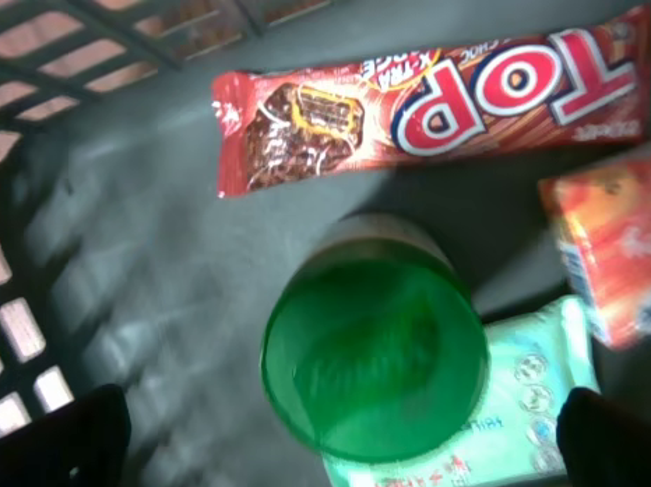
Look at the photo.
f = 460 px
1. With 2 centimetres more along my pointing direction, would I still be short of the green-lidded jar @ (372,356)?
Yes
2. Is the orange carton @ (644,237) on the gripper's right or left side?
Right
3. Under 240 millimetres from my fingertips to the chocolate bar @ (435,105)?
Yes
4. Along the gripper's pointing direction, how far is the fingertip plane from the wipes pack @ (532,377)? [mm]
77 millimetres
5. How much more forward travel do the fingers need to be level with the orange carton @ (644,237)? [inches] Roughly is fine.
3 inches
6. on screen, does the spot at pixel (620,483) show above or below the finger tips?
Below
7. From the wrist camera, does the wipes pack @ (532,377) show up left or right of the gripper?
Right
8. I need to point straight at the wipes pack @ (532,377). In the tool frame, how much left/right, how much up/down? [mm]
82 millimetres right, then 59 millimetres down
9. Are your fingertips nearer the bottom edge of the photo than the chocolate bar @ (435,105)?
Yes
